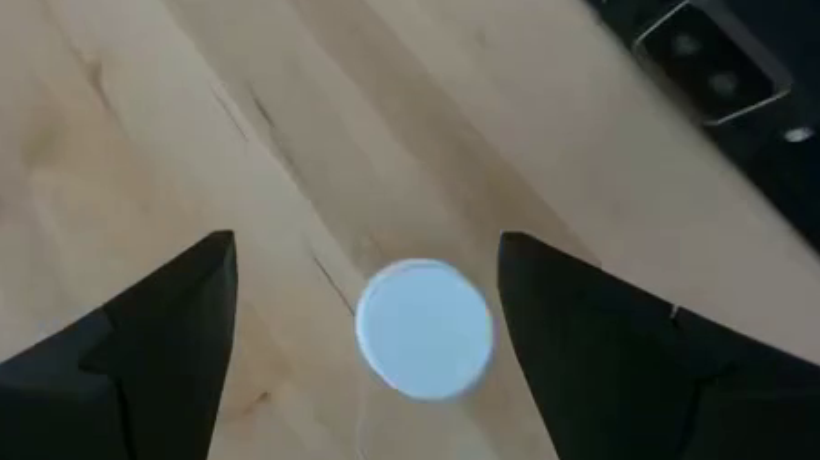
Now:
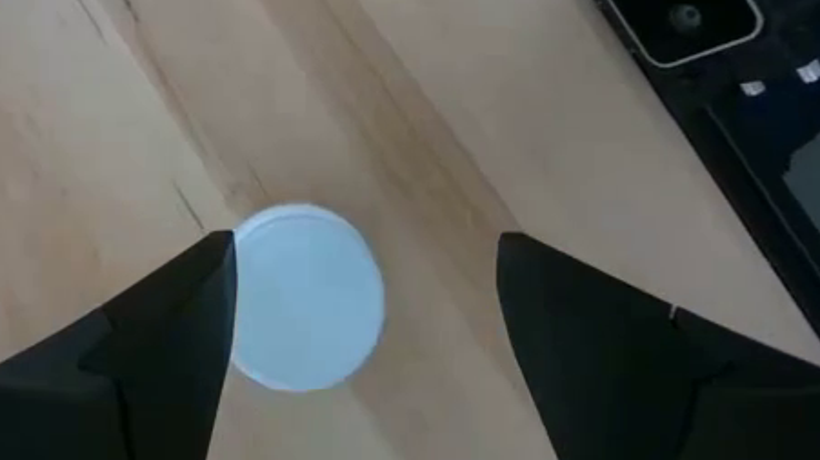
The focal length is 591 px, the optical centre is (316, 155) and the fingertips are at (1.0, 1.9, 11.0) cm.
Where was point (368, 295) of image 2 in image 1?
[478, 327]
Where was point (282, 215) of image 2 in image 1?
[400, 268]
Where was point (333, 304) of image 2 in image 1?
[453, 329]
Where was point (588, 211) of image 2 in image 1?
[667, 254]
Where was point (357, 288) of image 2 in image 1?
[467, 322]
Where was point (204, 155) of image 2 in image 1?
[331, 226]
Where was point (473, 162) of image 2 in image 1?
[558, 218]
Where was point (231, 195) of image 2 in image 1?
[356, 256]
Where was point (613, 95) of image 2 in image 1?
[676, 150]
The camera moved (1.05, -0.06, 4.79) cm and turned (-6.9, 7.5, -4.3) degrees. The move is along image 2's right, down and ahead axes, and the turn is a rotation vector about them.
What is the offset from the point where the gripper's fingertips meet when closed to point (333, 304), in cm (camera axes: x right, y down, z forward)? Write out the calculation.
In image 1: (453, 329)
Lens distortion: small
With the camera's turn undone = (453, 329) rotated by (6.9, -7.5, 4.3) degrees = (361, 258)
Disparity in y = 258 − 304 = -46 px
Pixels from centre = 258 − 155 = 103 px
Depth = (focal length × move down − pixels from centre × move ahead) ÷ disparity = (591 × (-0.06) − 103 × 4.79) ÷ (-46) = (-35.46 − 493.37) ÷ (-46) = -528.83 ÷ (-46) = 11.5 cm
Right of the camera = (x − centre x) × depth ÷ focal length = (333 − 316) × 11.5 ÷ 591 = 0.3 cm
Down from the camera = (y − centre y) × depth ÷ focal length = (304 − 155) × 11.5 ÷ 591 = 2.9 cm
From the fingertips = (right, down, depth) − fingertips = (0.3, 2.9, 11.5) − (1.0, 1.9, 11.0) = (-0.7, 1.0, 0.5) cm
Would the fingertips close on that exact spot? maybe
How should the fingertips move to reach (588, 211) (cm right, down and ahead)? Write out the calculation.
In image 1: (667, 254)
Lens distortion: small, but there's too little parallax to triangulate reliably
Depth by eye ≈ 20.3 cm
Right of the camera = (x − centre x) × depth ÷ focal length = (588 − 316) × 20.3 ÷ 591 = 9.3 cm
Down from the camera = (y − centre y) × depth ÷ focal length = (211 − 155) × 20.3 ÷ 591 = 1.9 cm
From the fingertips = (right, down, depth) − fingertips = (9.3, 1.9, 20.3) − (1.0, 1.9, 11.0) = (8.3, 0.0, 9.3) cm
Would the fingertips close on that exact spot? no
